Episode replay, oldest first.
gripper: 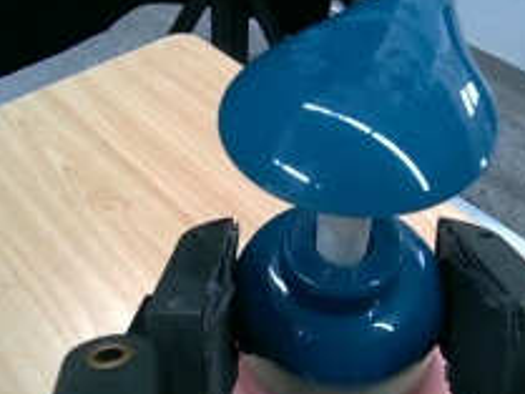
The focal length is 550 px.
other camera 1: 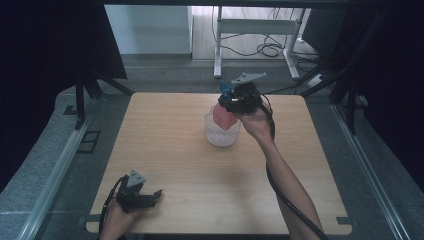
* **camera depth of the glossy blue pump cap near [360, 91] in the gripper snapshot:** 58 mm
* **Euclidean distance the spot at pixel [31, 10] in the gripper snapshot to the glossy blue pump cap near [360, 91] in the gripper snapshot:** 1445 mm
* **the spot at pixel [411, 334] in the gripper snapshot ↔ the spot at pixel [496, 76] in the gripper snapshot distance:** 1721 mm
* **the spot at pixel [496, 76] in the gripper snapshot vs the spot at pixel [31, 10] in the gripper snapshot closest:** the spot at pixel [31, 10] in the gripper snapshot
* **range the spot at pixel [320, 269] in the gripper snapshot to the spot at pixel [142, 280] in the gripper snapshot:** 314 mm
